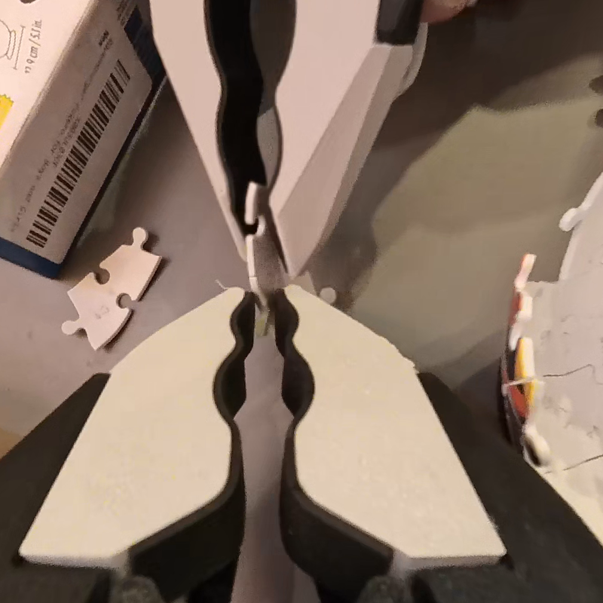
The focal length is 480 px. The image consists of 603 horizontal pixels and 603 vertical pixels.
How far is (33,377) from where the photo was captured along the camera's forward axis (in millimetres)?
167

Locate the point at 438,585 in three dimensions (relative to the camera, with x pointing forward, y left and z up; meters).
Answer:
(0.059, -0.017, -0.036)

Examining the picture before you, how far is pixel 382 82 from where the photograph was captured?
103 mm

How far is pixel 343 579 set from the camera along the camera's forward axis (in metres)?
0.068

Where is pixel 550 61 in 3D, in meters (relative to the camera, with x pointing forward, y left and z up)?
(0.181, -0.084, 0.081)

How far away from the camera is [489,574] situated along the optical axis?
0.061 metres

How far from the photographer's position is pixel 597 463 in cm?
14.1

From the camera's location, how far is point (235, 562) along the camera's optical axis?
15.1 centimetres

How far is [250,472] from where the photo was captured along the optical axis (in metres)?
0.157

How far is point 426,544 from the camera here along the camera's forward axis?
0.208ft

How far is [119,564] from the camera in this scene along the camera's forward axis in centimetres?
5.8
